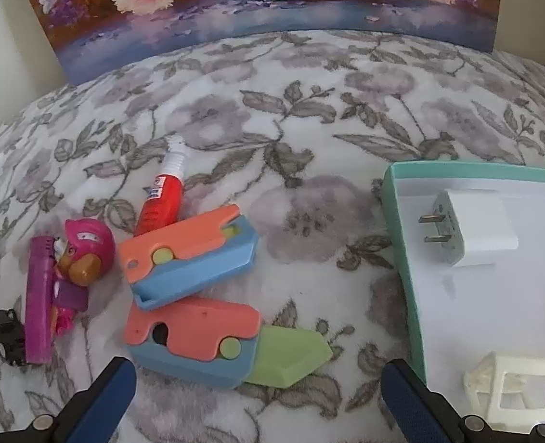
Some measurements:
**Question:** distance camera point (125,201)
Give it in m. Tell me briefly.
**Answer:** The depth of point (125,201) is 0.196 m.

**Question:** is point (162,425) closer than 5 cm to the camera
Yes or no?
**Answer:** no

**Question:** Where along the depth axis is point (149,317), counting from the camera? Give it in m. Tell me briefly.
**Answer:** The range from the camera to point (149,317) is 0.133 m.

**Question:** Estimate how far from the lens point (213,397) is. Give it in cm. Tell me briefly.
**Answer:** The distance between the lens and point (213,397) is 12.8 cm.

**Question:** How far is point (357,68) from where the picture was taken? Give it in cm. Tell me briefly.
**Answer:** Relative to the camera, point (357,68) sits at a depth of 24.9 cm.

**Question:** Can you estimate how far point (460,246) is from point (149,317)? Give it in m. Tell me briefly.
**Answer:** The direct distance between point (149,317) and point (460,246) works out to 0.163 m.

